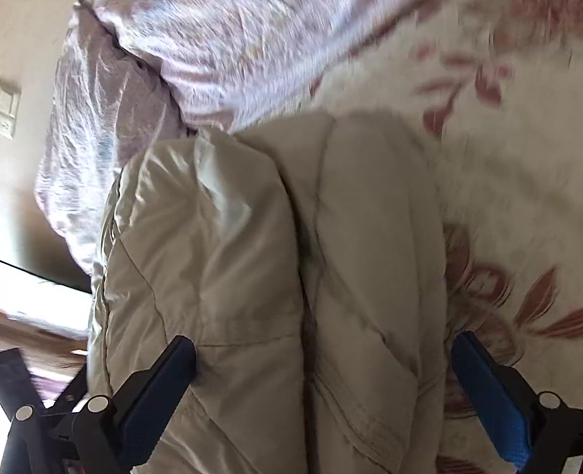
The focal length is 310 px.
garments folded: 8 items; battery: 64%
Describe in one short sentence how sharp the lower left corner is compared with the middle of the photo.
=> The lower left corner is blurrier than the middle.
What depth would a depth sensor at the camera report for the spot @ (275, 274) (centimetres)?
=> 10.4
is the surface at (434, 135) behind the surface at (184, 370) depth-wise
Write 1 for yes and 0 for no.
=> 1
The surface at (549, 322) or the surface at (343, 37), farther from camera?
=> surface at (343, 37)
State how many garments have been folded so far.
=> 8 items
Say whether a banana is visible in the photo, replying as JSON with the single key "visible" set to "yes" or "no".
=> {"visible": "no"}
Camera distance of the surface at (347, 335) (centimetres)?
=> 9.0
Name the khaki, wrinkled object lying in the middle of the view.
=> a folded garment
